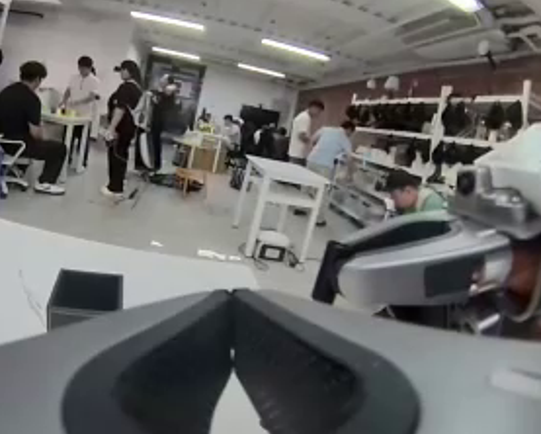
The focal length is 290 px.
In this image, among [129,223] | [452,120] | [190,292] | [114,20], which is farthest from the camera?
[114,20]

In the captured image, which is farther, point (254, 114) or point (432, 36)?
point (254, 114)

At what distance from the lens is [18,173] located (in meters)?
2.23

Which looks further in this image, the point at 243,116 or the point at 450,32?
the point at 243,116

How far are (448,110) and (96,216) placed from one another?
3718 mm

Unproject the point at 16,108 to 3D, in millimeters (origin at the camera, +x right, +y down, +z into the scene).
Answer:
(-2203, -856, 1861)

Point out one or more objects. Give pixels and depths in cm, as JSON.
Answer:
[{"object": "pen holder", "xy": [83, 294], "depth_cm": 36.1}]

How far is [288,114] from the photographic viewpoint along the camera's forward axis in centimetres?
471.1

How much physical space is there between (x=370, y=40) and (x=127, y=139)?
374.2 cm

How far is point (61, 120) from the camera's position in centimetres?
252.1

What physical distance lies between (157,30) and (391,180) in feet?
13.31

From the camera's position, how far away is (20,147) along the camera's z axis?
2010 millimetres

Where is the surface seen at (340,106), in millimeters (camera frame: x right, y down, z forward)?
(1239, -1826, 4773)

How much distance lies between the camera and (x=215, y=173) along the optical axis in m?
4.84

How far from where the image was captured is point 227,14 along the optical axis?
392.5 centimetres

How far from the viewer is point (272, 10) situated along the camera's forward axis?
361.2 centimetres

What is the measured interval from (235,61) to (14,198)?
364.8 centimetres

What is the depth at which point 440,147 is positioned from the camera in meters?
3.02
